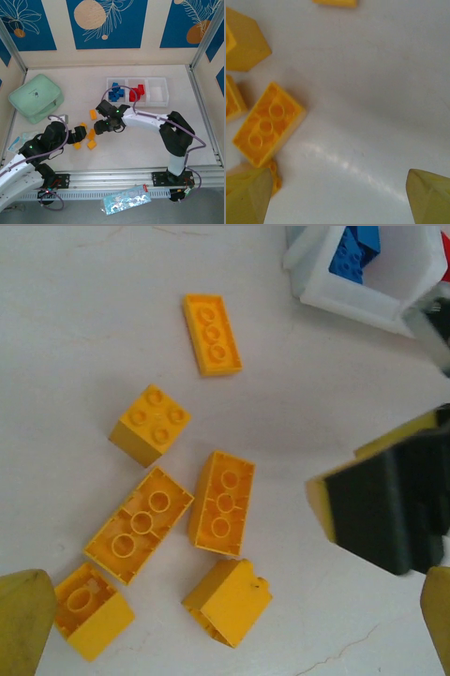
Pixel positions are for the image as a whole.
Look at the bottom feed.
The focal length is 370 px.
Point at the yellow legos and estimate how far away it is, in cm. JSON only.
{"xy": [222, 504], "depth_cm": 24.3}
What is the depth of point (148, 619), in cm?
22.0
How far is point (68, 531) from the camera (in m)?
0.212
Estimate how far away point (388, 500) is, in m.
0.161
